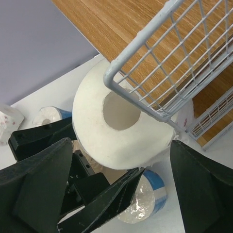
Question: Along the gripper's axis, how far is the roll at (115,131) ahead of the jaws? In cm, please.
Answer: Roughly 3.1 centimetres.

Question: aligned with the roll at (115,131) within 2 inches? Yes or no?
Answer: Yes.

